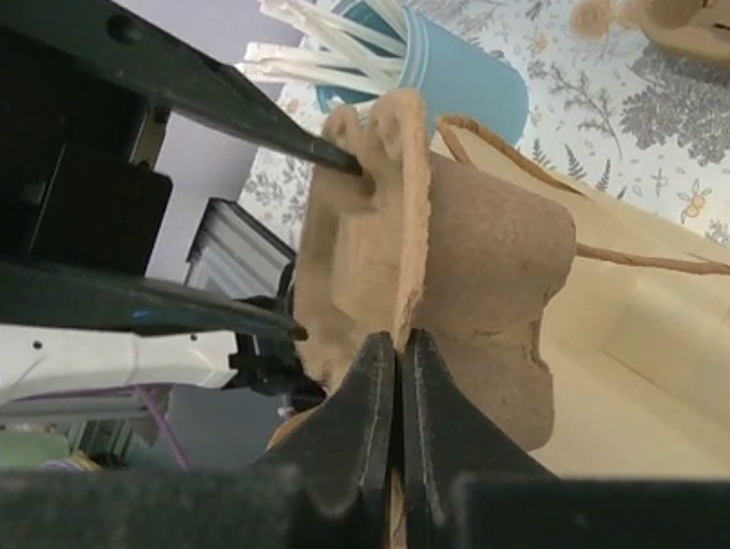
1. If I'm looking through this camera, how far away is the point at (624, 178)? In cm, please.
~54.3 cm
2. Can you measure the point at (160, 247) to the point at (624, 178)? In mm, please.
~611 mm
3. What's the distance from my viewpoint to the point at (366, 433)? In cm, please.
~9.1 cm
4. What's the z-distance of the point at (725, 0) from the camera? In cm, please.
~48.0 cm
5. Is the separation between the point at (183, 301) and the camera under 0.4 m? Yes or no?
Yes
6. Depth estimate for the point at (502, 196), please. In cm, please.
~15.5 cm
